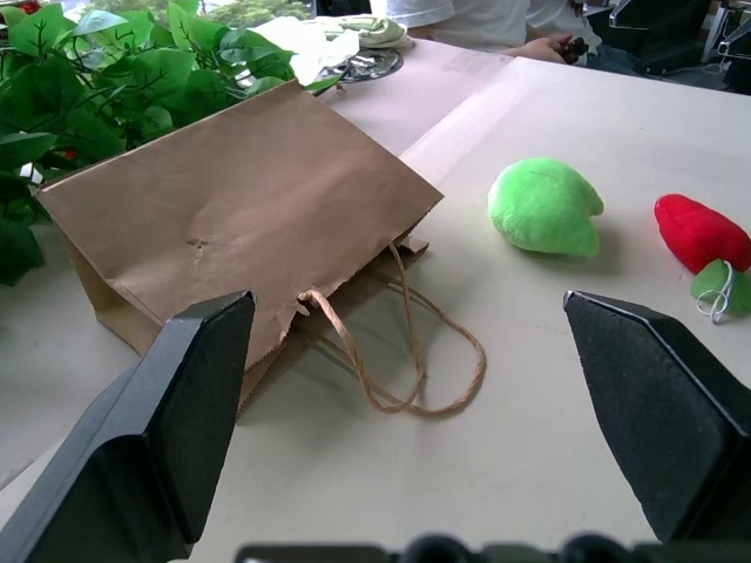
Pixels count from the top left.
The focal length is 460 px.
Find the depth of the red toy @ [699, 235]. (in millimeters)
300 mm.
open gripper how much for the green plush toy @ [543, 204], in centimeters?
8.8 cm.
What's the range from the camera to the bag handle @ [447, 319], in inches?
11.9 in.
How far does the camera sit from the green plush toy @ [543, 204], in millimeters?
309 mm.
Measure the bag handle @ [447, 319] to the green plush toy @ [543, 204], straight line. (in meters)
0.102 m.
